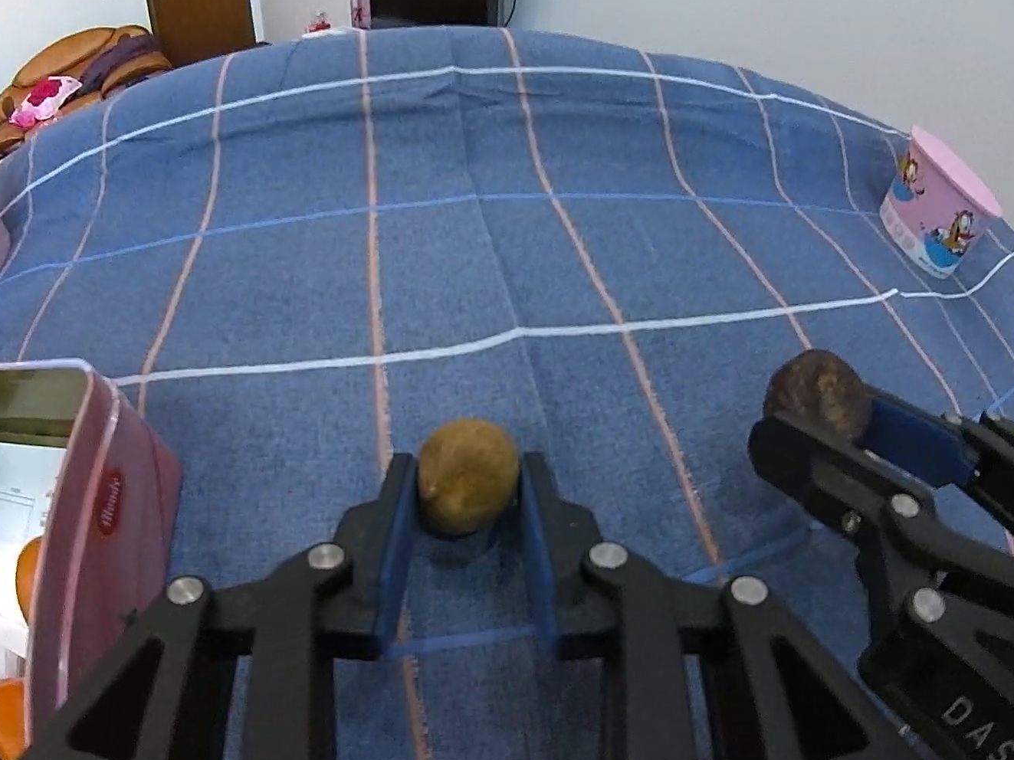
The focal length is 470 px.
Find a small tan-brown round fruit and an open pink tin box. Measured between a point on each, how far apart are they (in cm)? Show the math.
Small tan-brown round fruit: pixel (467, 475), depth ≈ 10.5 cm
Open pink tin box: pixel (98, 493), depth ≈ 8.1 cm
Gap across the image ≈ 8.7 cm
Depth gap = 10.5 − 8.1 = 2.4 cm
Distance = √(gap across the image² + depth gap²) = √(8.7² + 2.4²) = 9.0 cm
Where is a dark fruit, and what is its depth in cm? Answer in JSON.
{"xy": [818, 397], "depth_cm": 9.8}
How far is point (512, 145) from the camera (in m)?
0.24
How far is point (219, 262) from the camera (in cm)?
18.8
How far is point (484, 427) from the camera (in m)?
0.11
